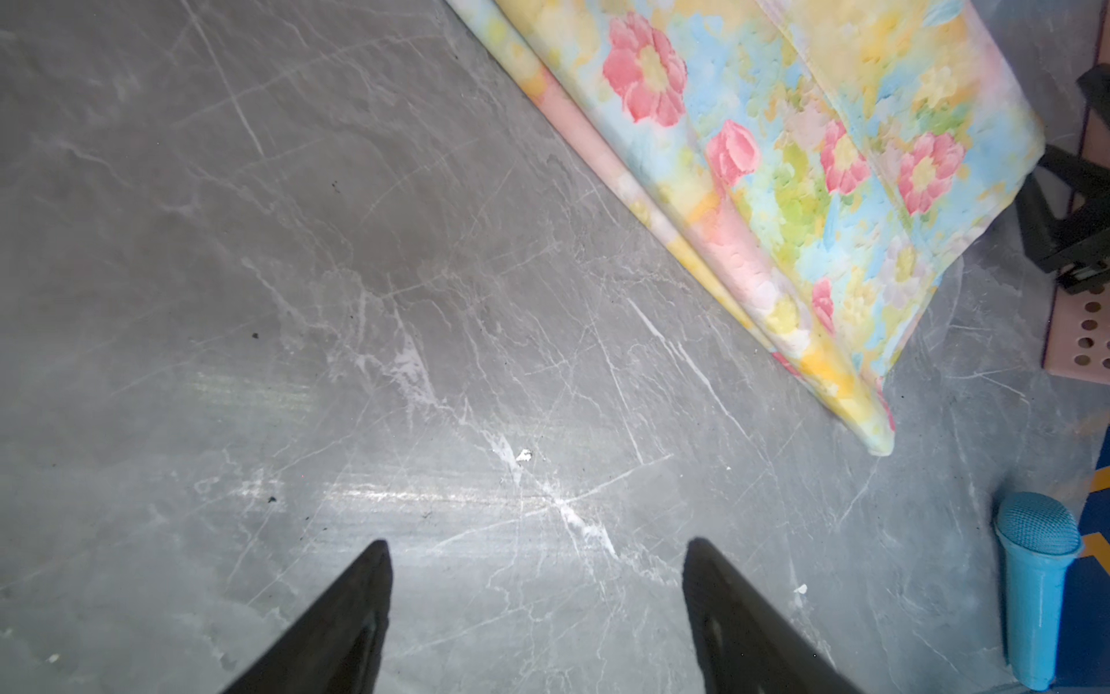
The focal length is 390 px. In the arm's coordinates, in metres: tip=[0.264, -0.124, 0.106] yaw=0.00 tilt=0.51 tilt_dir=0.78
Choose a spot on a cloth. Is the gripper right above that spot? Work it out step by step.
Cloth: at (815, 140)
Spot straight below the gripper: (470, 434)
Offset right in the image ≈ 0.203 m
Offset up in the image ≈ 0.142 m
Image right, in the arm's axes = (cos(yaw), sin(yaw)) = (cos(0.00), sin(0.00)) = (1.000, 0.000)
Image up, in the arm's axes = (-sin(yaw), cos(yaw)) = (0.000, 1.000)
Move = offset right × image right + offset up × image up = 0.203 × (1.000, 0.000) + 0.142 × (0.000, 1.000) = (0.203, 0.142) m
Target = tip + move = (0.264, -0.124) + (0.203, 0.142) = (0.467, 0.018) m
Distance to move = √(0.203² + 0.142²) = 0.248 m
Lined up (within 0.02 m)? 0.248 ≥ 0.02, so no
